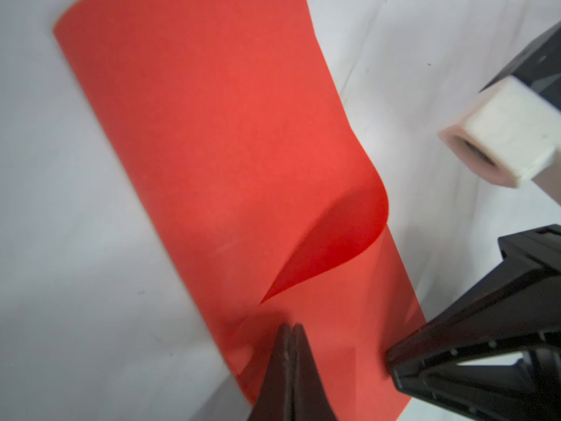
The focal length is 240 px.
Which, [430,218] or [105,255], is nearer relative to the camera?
[105,255]

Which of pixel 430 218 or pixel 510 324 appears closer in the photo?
pixel 510 324

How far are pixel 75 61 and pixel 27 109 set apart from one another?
0.019 metres

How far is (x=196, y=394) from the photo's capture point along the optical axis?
86 millimetres

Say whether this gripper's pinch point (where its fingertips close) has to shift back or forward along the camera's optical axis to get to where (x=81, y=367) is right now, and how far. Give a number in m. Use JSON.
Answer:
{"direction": "back", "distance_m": 0.022}

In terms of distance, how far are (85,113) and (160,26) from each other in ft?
0.127

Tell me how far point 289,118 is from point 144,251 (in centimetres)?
7.3

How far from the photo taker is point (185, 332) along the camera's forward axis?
8.5 centimetres

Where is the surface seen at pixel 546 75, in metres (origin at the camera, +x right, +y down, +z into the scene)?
(0.082, -0.039, 0.067)

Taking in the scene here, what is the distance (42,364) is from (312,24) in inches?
6.18

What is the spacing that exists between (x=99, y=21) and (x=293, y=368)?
12.1cm

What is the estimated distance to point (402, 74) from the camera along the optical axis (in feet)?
0.461

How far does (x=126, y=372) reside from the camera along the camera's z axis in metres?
0.078

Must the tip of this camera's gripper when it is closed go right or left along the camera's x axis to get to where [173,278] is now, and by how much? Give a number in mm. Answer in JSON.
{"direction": "left", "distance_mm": 41}

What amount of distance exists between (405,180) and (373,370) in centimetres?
9.7

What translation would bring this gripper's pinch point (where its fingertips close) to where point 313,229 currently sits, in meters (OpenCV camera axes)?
(0.011, -0.041, 0.010)

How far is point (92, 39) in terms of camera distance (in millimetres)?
78

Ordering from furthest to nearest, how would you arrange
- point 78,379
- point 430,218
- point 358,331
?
point 430,218 > point 358,331 > point 78,379

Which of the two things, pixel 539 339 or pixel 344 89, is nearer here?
pixel 539 339

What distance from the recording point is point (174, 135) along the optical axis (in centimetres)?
8.4

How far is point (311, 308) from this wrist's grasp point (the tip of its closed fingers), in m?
0.015

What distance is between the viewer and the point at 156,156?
0.083 meters

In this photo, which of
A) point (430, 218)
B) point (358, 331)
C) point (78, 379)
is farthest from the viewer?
point (430, 218)

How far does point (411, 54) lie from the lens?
14.5 cm

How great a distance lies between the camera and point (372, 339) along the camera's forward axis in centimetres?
11.8

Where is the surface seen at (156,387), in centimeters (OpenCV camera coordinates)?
(-4.0, 5.5, 8.1)

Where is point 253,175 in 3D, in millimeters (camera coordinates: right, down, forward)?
(-10, -13, 94)
